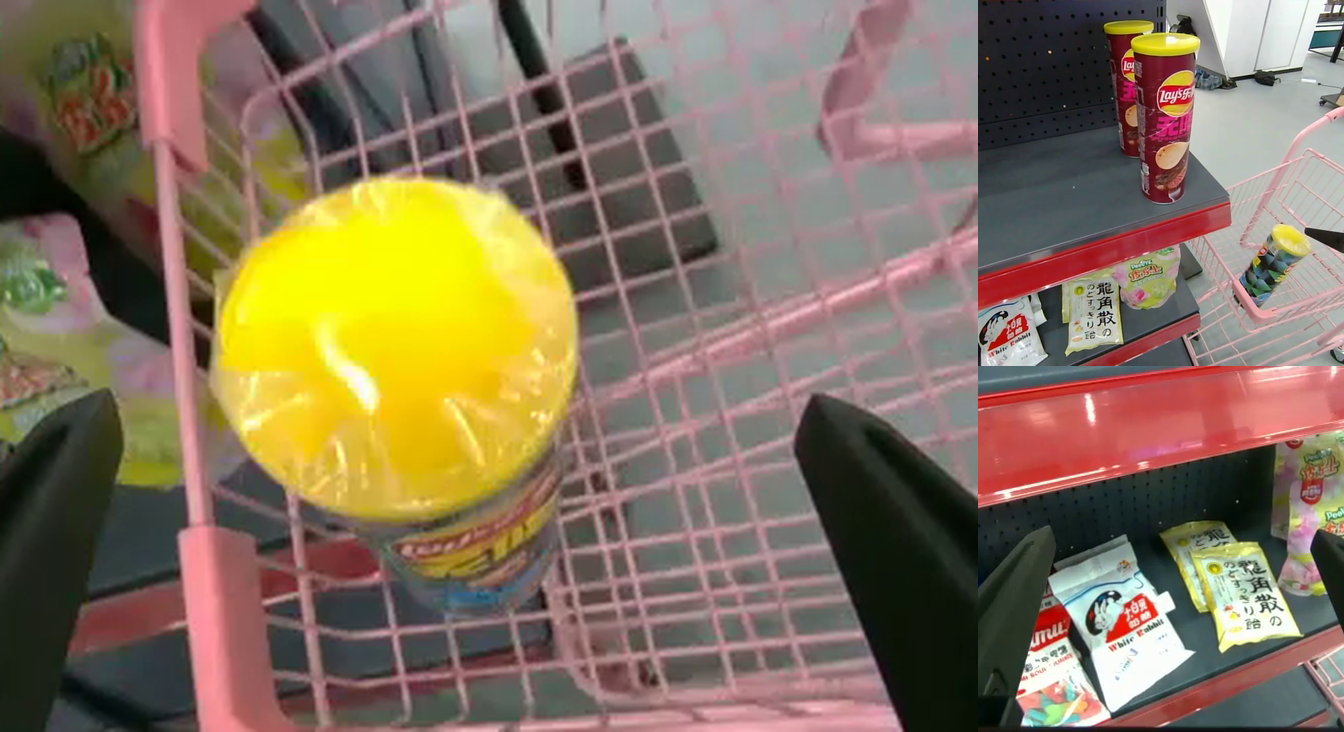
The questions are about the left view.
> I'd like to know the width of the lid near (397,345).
7.0 cm
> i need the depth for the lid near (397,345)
16.8 cm
